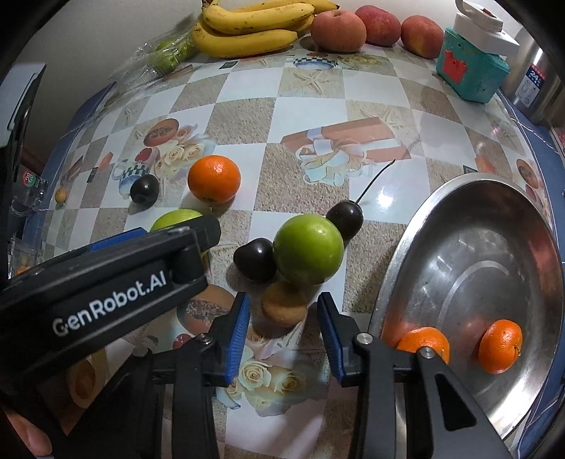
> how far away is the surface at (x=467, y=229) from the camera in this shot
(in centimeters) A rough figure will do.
12 cm
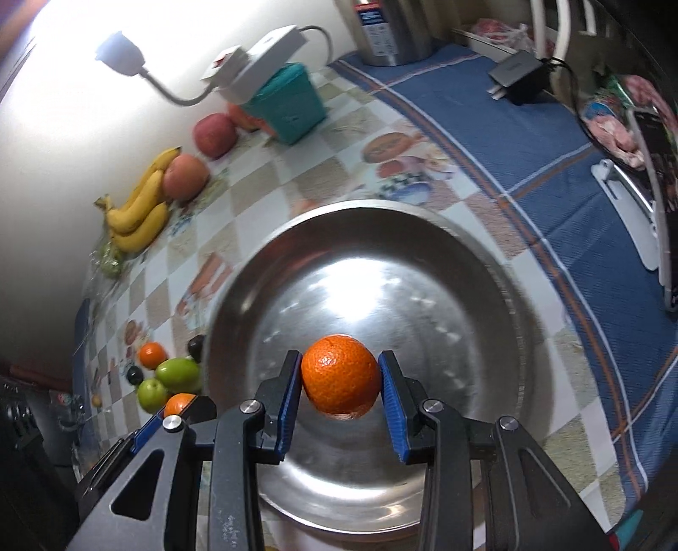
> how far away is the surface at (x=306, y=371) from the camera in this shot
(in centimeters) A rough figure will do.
11 cm
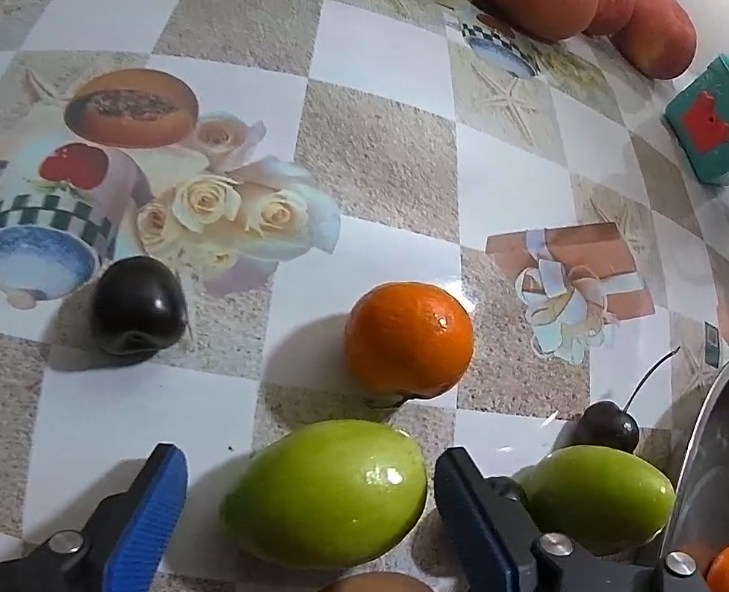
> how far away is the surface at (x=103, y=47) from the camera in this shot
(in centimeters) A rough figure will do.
15 cm
